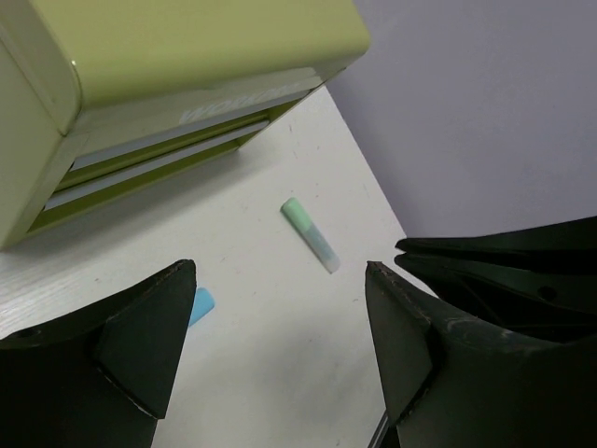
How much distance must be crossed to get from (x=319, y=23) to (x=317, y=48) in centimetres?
2.4

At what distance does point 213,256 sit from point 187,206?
0.059 meters

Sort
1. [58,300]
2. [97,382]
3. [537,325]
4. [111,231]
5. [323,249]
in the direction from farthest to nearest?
[323,249] → [111,231] → [58,300] → [537,325] → [97,382]

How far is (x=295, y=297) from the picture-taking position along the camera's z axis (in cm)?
45.1

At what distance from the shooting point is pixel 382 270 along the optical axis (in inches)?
5.01

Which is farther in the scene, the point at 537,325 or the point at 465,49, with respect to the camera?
the point at 465,49

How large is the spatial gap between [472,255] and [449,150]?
46.8 centimetres

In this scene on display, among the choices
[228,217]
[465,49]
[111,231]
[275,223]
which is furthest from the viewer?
[465,49]

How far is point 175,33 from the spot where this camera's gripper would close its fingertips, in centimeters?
11.3

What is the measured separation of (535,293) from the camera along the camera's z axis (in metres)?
0.193

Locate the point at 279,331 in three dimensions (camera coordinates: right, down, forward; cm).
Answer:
(-1.4, 11.9, 41.7)

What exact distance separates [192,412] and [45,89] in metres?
0.283

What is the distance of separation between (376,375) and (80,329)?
0.501 m

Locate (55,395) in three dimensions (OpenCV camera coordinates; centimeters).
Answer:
(-4.1, 2.9, 6.3)

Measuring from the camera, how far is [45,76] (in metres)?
0.132

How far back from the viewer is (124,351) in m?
0.088

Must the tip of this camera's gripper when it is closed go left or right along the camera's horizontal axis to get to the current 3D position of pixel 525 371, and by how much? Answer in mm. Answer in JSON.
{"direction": "right", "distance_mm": 36}

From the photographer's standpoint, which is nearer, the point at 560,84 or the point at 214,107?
the point at 214,107

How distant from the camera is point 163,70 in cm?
15.3

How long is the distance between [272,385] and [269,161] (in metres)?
0.281

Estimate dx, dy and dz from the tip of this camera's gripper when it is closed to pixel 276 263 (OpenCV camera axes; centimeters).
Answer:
(-1.3, 2.7, 29.7)

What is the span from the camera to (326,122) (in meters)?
0.634

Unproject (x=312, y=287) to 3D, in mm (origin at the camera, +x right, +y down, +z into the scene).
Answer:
(27, 77, 477)

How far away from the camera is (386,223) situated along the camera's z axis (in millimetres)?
667

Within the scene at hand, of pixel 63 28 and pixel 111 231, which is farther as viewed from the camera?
pixel 111 231

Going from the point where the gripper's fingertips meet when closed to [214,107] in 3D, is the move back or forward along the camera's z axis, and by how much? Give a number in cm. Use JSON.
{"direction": "forward", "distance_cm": 7.8}

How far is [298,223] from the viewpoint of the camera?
1.586ft
